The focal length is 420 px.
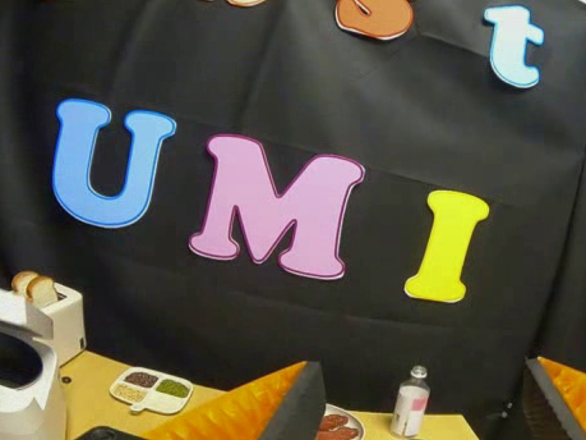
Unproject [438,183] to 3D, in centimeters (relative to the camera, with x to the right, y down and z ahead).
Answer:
(34.4, -9.7, 92.5)

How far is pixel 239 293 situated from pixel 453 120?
0.701 m

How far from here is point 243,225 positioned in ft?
3.068

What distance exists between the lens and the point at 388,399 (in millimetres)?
951

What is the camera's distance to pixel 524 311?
938mm

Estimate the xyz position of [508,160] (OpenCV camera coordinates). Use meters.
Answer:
(0.542, -0.169, 0.923)

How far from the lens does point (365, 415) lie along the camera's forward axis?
2.656ft

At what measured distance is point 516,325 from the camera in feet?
3.081

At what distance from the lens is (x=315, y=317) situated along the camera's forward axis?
3.092ft

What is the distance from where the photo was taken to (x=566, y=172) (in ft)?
3.036

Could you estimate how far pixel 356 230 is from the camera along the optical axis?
93.0 centimetres

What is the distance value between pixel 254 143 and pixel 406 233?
0.423 meters

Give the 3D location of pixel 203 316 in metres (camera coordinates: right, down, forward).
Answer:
(-0.226, 0.259, 0.951)

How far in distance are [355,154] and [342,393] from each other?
2.197ft

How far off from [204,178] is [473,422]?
1020mm

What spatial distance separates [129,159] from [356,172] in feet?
1.807

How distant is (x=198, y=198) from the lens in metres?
0.934

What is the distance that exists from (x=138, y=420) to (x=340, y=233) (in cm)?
65.1
